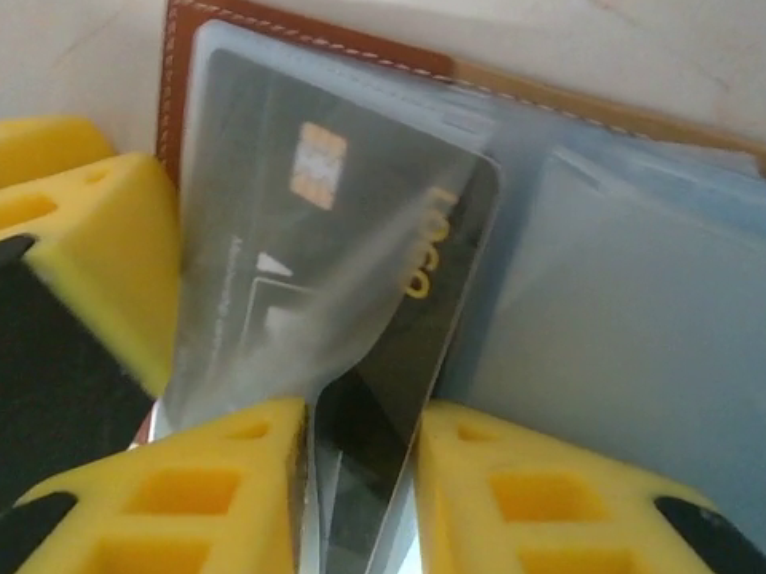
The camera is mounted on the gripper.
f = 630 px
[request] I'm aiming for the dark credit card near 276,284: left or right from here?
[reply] left
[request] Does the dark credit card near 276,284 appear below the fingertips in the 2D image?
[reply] no
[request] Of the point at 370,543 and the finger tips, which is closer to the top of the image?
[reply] the finger tips
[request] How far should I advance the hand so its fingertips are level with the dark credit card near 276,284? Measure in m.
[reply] 0.02
